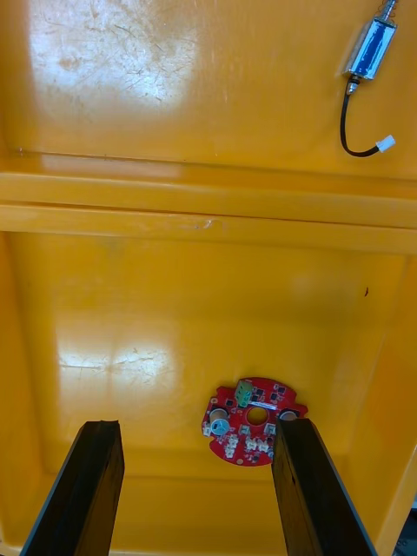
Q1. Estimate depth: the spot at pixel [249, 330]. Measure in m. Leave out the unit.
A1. 0.280

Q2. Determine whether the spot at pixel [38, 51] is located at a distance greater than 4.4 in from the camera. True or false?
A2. true

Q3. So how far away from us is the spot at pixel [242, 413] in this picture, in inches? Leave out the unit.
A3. 11.8

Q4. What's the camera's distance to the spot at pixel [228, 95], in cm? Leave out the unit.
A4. 21.8

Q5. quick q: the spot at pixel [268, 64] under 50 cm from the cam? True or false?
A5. true

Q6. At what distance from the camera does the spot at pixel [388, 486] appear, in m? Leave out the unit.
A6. 0.267

